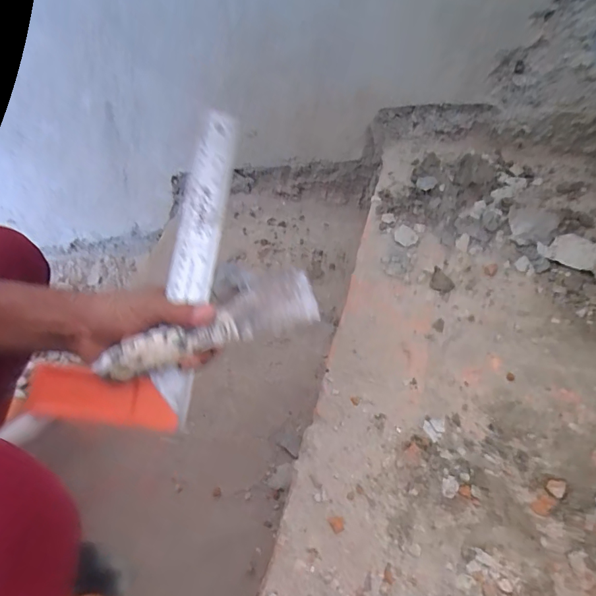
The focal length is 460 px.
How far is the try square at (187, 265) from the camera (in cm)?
41.0
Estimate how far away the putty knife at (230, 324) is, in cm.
40.1
